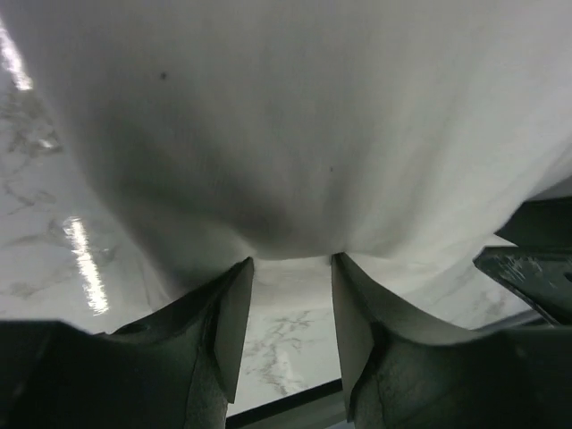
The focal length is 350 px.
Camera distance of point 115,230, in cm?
Around 11.8cm.
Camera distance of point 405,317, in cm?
Around 7.9cm.
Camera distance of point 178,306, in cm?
Around 8.8cm.
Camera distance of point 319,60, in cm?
Around 10.5cm.
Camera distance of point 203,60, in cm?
Around 9.3cm.
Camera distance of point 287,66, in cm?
Around 10.3cm.
